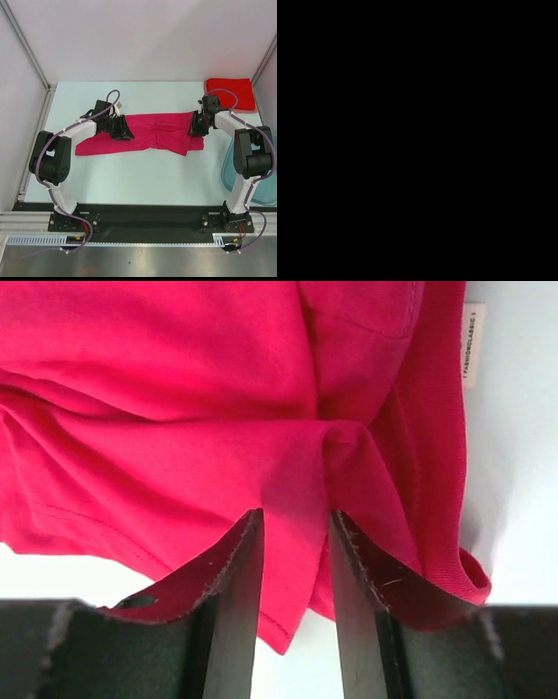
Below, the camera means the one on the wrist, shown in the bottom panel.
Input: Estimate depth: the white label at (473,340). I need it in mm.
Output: Somewhere near 132 mm.
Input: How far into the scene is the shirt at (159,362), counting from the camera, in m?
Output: The depth is 0.160 m.
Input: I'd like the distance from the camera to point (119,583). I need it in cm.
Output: Point (119,583) sits about 25.9 cm away.
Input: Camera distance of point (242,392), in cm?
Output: Roughly 15.6 cm.
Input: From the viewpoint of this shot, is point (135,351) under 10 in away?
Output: yes
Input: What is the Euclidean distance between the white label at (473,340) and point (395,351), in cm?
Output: Looks like 2.6 cm.
